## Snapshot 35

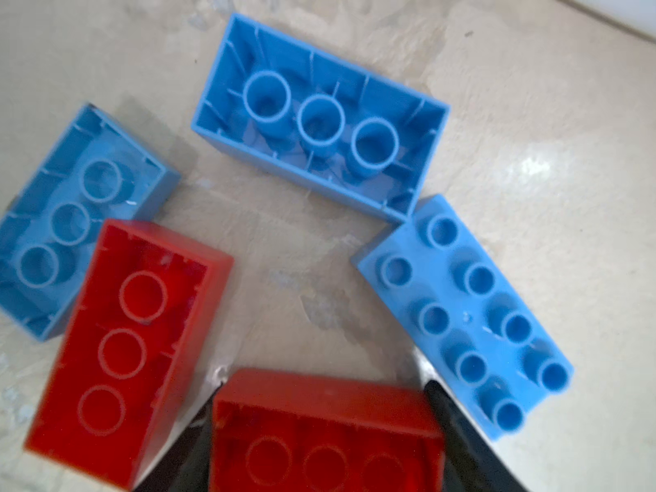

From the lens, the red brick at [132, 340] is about 8.3 centimetres away.
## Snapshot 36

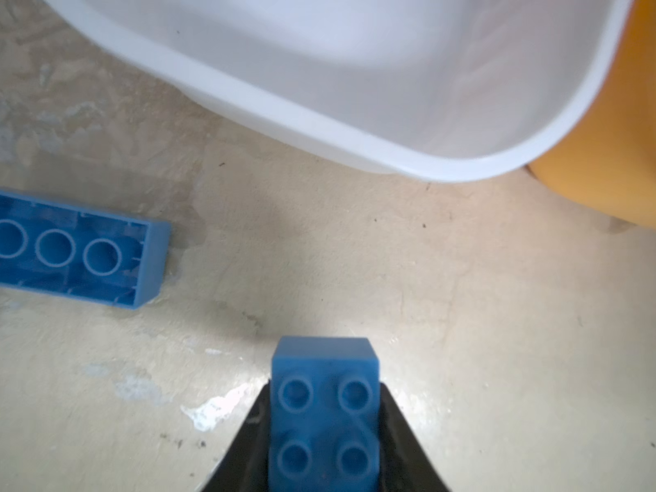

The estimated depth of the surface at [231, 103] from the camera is 6.3 centimetres.
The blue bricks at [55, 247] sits 10.0 centimetres from the camera.
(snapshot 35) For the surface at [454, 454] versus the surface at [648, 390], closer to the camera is the surface at [454, 454].
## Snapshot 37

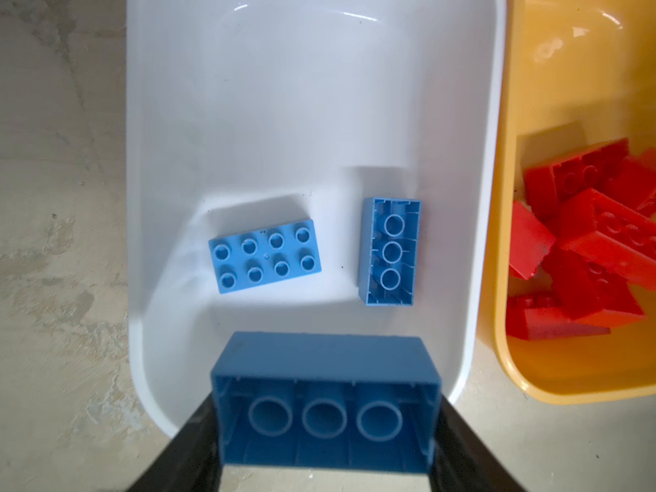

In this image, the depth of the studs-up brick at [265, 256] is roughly 16.7 centimetres.
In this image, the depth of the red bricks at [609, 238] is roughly 15.4 centimetres.
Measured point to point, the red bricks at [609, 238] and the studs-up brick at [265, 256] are 19.3 centimetres apart.
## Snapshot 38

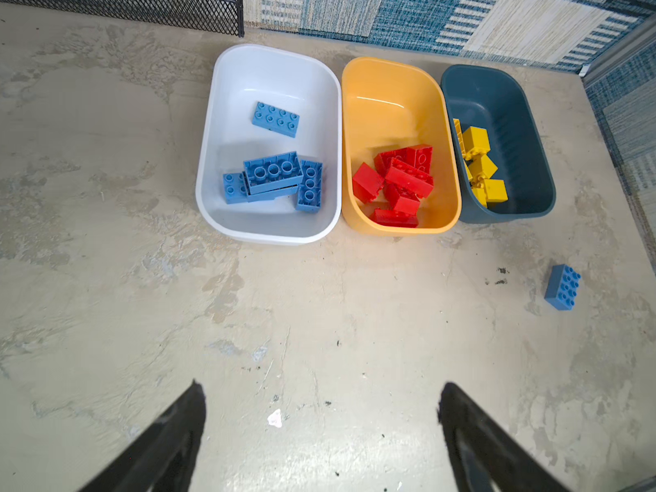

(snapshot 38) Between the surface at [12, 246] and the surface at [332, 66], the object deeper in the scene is the surface at [332, 66].
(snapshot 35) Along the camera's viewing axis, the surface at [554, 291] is 10.2 centimetres out.
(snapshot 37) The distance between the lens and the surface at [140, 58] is 10.7 centimetres.
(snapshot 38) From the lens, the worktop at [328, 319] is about 36.1 centimetres away.
